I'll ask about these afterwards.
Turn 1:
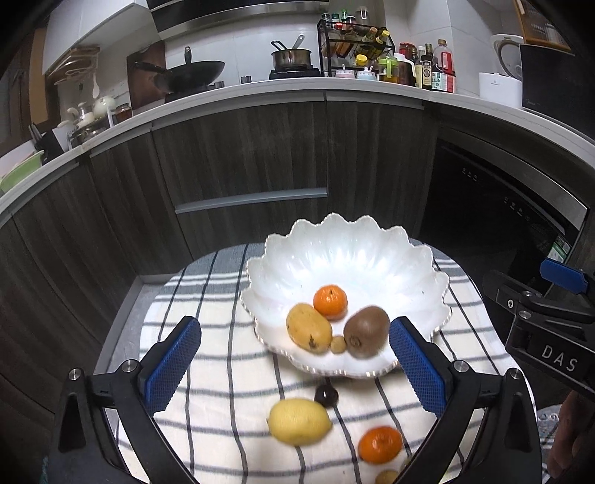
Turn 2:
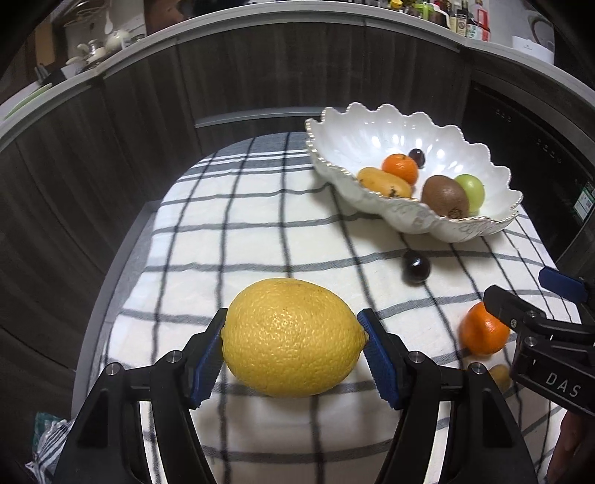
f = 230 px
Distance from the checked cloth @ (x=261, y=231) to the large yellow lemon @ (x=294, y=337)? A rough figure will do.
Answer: 168 mm.
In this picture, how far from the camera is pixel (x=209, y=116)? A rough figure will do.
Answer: 665 mm.
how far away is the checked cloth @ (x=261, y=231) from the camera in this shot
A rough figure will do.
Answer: 229 mm.
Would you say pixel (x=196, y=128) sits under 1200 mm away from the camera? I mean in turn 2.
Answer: Yes.
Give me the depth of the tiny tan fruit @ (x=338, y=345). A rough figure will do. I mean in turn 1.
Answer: 260 mm.
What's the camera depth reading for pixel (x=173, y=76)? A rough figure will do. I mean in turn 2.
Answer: 517 mm.
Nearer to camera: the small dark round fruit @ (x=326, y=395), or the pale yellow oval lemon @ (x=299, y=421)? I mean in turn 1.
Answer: The pale yellow oval lemon.
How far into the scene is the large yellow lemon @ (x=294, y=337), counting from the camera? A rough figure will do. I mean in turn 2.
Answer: 73 mm.
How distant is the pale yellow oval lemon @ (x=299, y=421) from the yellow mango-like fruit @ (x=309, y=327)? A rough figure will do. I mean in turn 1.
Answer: 114 mm.
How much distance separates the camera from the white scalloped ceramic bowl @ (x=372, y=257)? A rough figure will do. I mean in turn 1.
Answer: 382 mm.
